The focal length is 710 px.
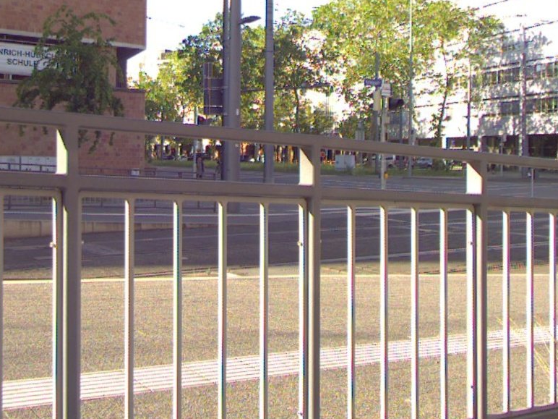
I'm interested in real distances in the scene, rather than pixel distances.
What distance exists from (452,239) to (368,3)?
2281 inches

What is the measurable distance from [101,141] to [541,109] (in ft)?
175

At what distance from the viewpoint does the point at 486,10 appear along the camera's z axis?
6527cm

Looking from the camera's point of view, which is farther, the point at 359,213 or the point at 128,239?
the point at 359,213

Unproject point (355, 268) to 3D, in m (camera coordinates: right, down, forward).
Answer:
(0.85, 0.64, 8.56)

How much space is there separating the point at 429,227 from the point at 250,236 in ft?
13.2

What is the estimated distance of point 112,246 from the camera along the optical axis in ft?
32.9

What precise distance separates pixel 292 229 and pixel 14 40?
21538mm

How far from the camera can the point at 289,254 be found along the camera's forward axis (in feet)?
32.6

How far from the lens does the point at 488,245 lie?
37.1ft

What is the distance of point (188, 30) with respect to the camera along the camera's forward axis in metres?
70.3

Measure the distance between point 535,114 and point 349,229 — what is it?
2591 inches

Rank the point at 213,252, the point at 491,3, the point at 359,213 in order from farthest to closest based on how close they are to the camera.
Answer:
the point at 491,3 > the point at 359,213 > the point at 213,252

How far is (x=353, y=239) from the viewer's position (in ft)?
37.4

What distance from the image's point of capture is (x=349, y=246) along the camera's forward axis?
10.9 meters

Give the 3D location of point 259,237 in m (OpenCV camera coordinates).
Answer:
(-0.36, 0.43, 11.66)

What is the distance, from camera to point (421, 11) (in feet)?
212

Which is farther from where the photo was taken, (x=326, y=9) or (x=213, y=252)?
(x=326, y=9)

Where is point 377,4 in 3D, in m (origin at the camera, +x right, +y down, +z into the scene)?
(9.90, -20.24, 73.90)

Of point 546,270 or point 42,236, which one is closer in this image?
point 546,270

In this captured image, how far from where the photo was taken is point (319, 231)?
12.8m

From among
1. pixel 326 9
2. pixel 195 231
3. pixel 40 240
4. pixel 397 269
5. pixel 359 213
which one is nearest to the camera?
pixel 397 269

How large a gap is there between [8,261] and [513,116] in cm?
7403
